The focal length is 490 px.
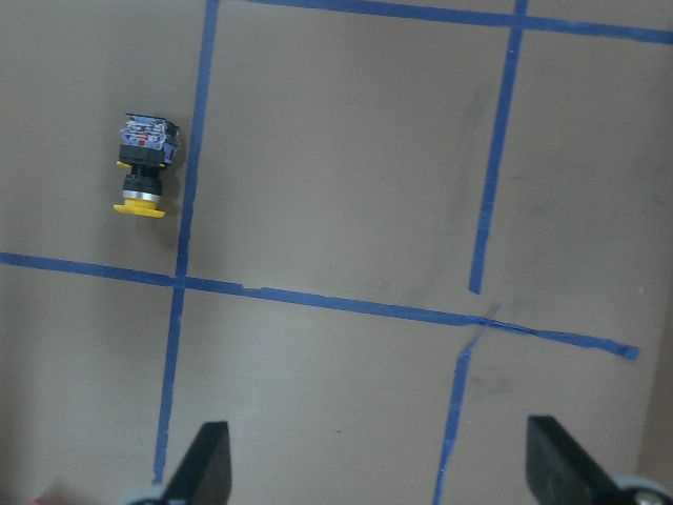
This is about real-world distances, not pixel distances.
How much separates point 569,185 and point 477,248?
0.281 ft

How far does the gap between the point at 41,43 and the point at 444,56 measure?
13.13 inches

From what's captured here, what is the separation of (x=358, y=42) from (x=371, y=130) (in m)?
0.070

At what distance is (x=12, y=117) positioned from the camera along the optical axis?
41.5 cm

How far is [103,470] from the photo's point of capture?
1.429 ft

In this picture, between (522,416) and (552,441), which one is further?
(522,416)

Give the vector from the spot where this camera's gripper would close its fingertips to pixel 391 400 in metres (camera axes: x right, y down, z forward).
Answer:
(0.032, 0.066, 0.249)

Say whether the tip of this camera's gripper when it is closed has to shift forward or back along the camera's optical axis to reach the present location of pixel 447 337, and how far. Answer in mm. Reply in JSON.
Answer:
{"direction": "forward", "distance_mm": 241}

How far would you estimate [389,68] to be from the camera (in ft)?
1.268

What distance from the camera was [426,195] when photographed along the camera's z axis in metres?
0.393

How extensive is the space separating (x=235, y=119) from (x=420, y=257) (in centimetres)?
18.8

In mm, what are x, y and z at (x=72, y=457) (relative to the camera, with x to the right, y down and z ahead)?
(-239, 184, 437)

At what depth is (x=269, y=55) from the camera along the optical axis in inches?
15.47

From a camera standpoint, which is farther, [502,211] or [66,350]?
[66,350]

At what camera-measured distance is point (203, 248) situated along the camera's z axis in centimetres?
41.1

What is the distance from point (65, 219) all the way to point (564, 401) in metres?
0.444

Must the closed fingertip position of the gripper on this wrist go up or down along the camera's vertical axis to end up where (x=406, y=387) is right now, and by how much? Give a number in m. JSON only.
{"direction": "down", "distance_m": 0.055}

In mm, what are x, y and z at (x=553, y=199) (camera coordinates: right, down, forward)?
(169, -42, 385)

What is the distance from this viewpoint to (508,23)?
0.378 metres

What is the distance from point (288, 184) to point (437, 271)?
5.55 inches

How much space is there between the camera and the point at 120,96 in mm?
407

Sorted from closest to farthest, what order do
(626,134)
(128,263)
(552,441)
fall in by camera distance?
(552,441) < (626,134) < (128,263)

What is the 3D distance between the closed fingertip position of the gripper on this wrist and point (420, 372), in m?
0.255

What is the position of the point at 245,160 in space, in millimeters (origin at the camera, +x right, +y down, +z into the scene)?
(-77, -76, 402)

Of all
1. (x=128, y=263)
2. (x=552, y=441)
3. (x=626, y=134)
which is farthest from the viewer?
(x=128, y=263)

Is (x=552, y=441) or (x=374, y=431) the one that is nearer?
(x=552, y=441)

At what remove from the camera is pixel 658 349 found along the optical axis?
0.388 meters
